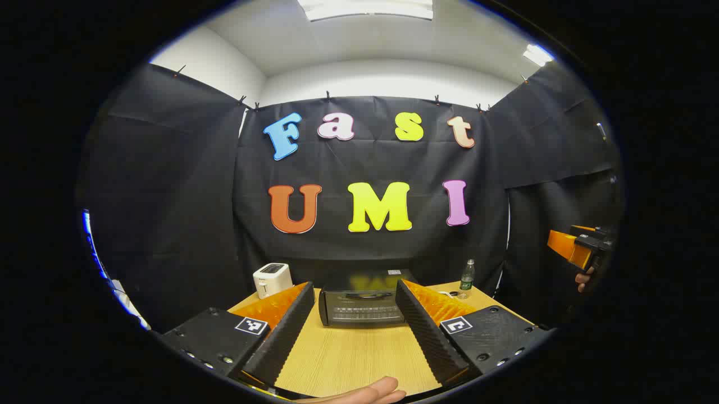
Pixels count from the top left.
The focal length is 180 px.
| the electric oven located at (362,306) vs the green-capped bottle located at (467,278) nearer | The electric oven |
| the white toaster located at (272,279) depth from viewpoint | 59.4 centimetres |
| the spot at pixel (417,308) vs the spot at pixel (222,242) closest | The spot at pixel (417,308) |
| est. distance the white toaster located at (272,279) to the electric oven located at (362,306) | 37.4 centimetres |
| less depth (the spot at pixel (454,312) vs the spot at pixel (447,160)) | The spot at pixel (454,312) |
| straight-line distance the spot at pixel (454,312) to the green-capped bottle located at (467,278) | 66.8 centimetres |
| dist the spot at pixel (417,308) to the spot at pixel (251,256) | 104.5 centimetres |
